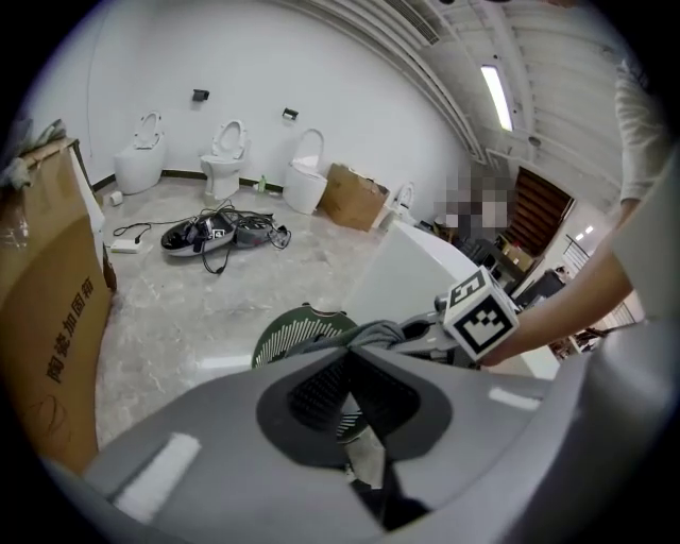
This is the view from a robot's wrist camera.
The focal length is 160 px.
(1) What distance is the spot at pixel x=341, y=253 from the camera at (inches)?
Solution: ~55.8 inches
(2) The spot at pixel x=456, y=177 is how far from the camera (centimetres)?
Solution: ~317.8 centimetres
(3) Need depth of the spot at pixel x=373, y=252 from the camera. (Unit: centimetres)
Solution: ~174.3 centimetres
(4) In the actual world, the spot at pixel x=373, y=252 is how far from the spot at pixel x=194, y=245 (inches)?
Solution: ~61.2 inches
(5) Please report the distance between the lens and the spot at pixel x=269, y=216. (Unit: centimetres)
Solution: ~124.8 centimetres
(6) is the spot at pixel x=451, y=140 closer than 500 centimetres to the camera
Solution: Yes
